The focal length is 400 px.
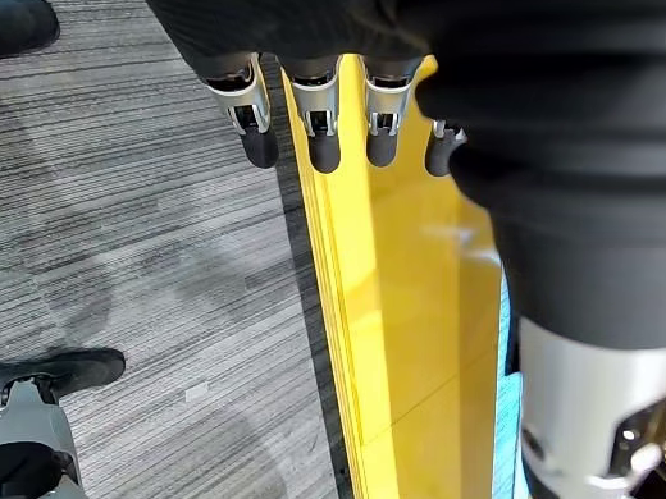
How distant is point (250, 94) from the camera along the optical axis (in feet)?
0.43

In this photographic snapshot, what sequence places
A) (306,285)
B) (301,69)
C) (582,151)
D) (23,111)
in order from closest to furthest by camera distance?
(582,151), (301,69), (23,111), (306,285)

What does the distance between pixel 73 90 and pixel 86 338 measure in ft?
1.19

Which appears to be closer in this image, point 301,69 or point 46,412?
point 301,69

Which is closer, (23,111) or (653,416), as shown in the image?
(653,416)

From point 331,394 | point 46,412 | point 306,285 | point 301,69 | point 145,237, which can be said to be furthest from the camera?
point 331,394

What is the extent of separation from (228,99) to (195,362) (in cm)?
69.5

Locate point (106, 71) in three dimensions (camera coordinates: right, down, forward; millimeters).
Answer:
(-316, -250, 575)

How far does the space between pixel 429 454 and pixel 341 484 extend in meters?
0.31

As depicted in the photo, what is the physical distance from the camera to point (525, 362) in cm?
7.0

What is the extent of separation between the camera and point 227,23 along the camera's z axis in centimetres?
8.0

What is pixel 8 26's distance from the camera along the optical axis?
0.49 meters

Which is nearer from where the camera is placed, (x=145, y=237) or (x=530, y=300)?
(x=530, y=300)

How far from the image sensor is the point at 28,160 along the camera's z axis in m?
0.55

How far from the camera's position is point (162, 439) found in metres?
0.74

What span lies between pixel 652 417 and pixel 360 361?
2.151 ft

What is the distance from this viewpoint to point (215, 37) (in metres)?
0.09

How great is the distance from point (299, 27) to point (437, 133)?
98 millimetres

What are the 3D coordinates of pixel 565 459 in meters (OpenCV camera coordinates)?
(0.041, 0.037, 0.069)

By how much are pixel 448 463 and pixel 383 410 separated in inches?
12.13

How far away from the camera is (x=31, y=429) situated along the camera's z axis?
0.40 metres

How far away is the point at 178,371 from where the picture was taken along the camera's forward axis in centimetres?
72.7

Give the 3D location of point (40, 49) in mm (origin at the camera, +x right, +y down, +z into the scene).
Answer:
(-378, -259, 532)
